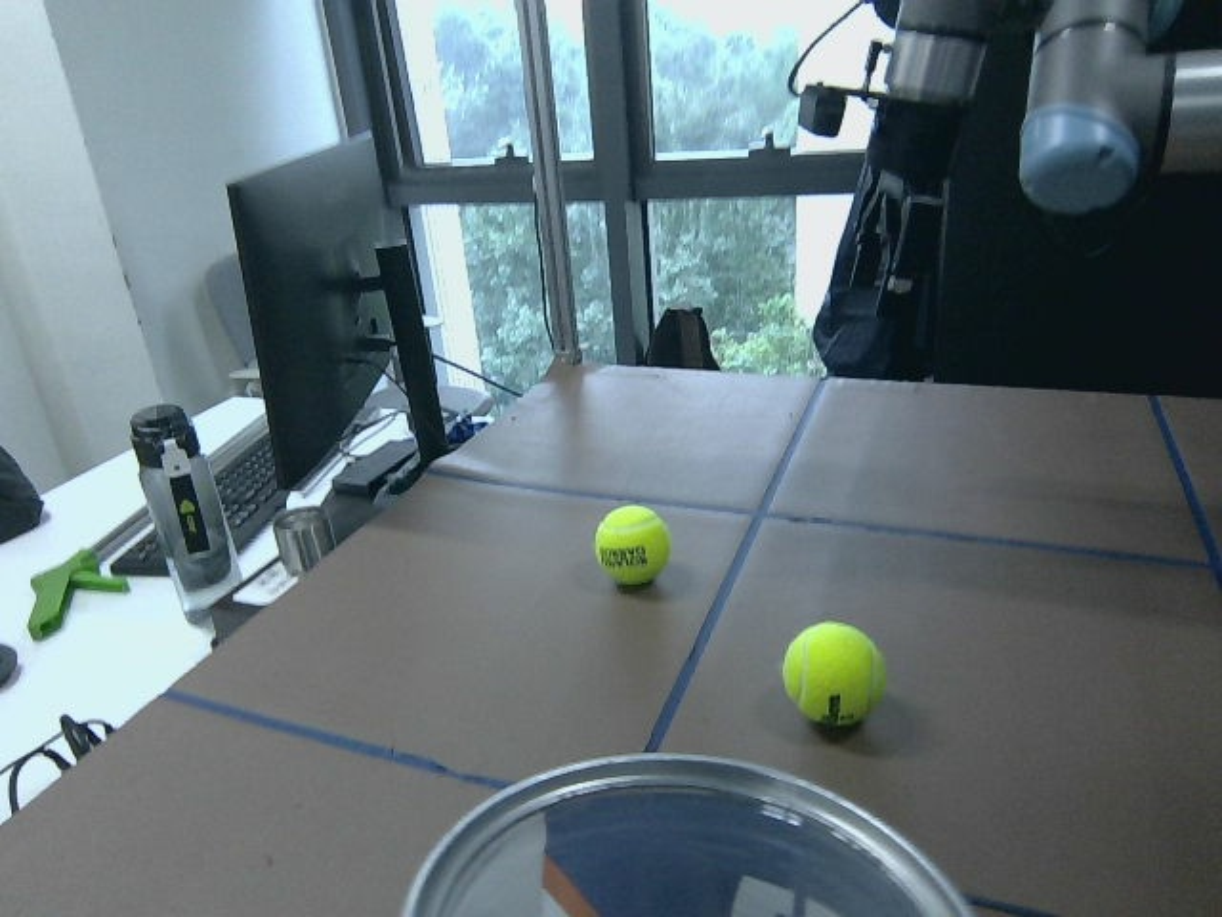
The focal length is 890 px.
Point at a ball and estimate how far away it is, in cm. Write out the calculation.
Location: (833, 669)
Edges: (797, 637), (870, 710)
Size in pixels = sqrt((870 - 797)^2 + (710 - 637)^2) = 103 px
Real size: about 6.6 cm
Depth = focal length * real size / size in pixels = 890 * 6.6 / 103 = 57.0 cm
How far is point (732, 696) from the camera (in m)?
0.652
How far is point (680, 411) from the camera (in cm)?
115.1
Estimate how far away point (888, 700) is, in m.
0.637
